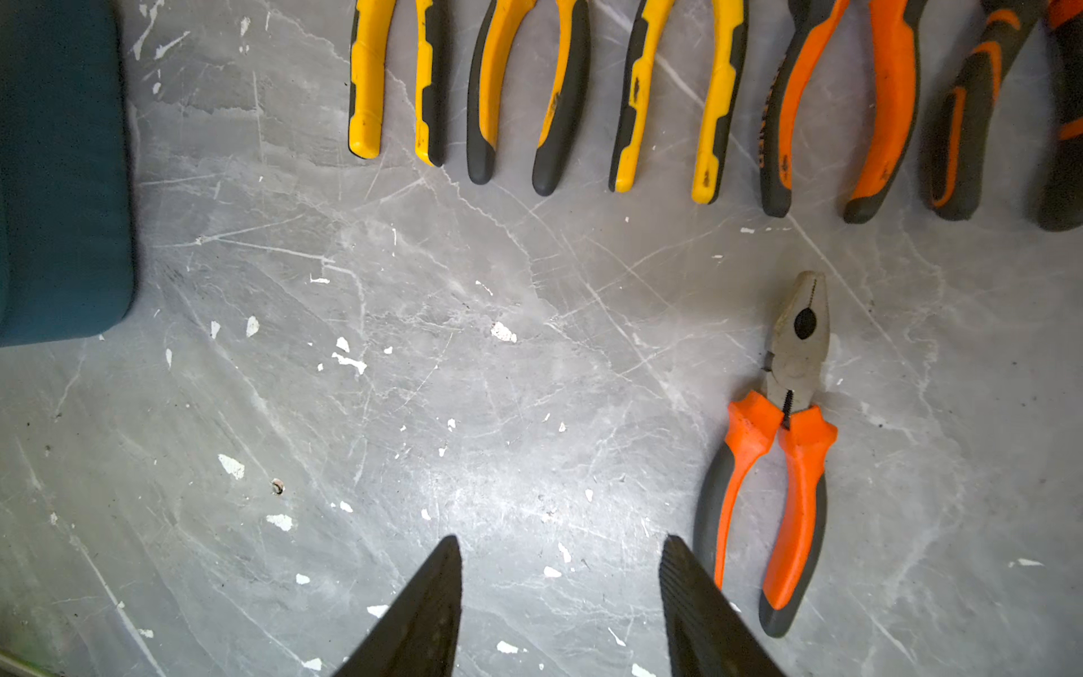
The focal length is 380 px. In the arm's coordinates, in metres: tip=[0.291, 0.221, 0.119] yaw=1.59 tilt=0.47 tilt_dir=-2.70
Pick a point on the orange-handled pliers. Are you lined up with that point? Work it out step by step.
Orange-handled pliers: pixel (780, 410)
Where the gripper would land: (596, 433)
Offset right in the image ≈ 0.083 m
Offset up in the image ≈ 0.018 m
Image right, in the arm's axes = (cos(yaw), sin(yaw)) = (cos(1.59), sin(1.59)) = (-0.019, 1.000)
Image up, in the arm's axes = (-sin(yaw), cos(yaw)) = (-1.000, -0.019)
Move = offset right * image right + offset up * image up = 0.083 * (-0.019, 1.000) + 0.018 * (-1.000, -0.019) = (-0.020, 0.083) m
Goal = tip + move = (0.291, 0.221) + (-0.020, 0.083) = (0.271, 0.304) m
Length of the move = sqrt((-0.020)^2 + 0.083^2) = 0.085 m
Lined up (within 0.02 m)? 0.085 >= 0.02, so no
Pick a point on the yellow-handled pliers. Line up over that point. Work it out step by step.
Yellow-handled pliers: pixel (626, 156)
Where the gripper would land: (596, 433)
Offset right in the image ≈ 0.014 m
Offset up in the image ≈ 0.127 m
Image right, in the arm's axes = (cos(yaw), sin(yaw)) = (cos(1.59), sin(1.59)) = (-0.019, 1.000)
Image up, in the arm's axes = (-sin(yaw), cos(yaw)) = (-1.000, -0.019)
Move = offset right * image right + offset up * image up = 0.014 * (-0.019, 1.000) + 0.127 * (-1.000, -0.019) = (-0.127, 0.012) m
Goal = tip + move = (0.291, 0.221) + (-0.127, 0.012) = (0.164, 0.233) m
Length of the move = sqrt((-0.127)^2 + 0.012^2) = 0.128 m
Lined up before moving (within 0.02 m)? 0.128 >= 0.02, so no
